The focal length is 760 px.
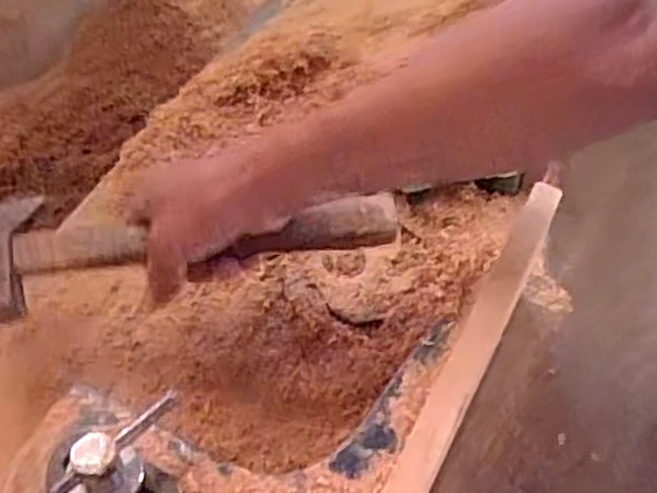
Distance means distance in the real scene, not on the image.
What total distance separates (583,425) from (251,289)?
10.67 inches

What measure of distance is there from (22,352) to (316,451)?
0.229m

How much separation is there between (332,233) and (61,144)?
3.117 ft

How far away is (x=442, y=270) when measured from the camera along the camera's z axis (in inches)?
23.99

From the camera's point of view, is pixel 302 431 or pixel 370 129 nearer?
pixel 370 129

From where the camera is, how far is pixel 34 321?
1.900ft

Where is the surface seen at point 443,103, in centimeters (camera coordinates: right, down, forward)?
(6.4, -7.9, 41.9)

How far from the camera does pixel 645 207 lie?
2.246ft

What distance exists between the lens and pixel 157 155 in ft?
2.185

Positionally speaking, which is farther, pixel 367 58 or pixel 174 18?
pixel 174 18

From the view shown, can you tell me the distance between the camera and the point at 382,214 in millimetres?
534

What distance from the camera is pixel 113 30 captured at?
55.23 inches

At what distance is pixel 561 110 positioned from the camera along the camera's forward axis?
40.0cm

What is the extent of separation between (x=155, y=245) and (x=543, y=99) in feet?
0.850

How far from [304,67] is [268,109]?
0.058m

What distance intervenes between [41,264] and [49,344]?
0.274 ft

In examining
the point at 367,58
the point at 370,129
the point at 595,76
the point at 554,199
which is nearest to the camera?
the point at 595,76

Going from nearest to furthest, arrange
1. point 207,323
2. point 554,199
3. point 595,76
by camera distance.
point 595,76 → point 554,199 → point 207,323

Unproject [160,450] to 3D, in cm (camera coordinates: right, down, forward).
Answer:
(-8.8, 10.7, 39.9)

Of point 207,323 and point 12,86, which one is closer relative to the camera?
point 207,323

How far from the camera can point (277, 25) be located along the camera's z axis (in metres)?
0.799

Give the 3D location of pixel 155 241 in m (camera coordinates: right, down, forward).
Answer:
(-0.113, -0.003, 0.496)

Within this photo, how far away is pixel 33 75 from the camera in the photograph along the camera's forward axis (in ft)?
4.218
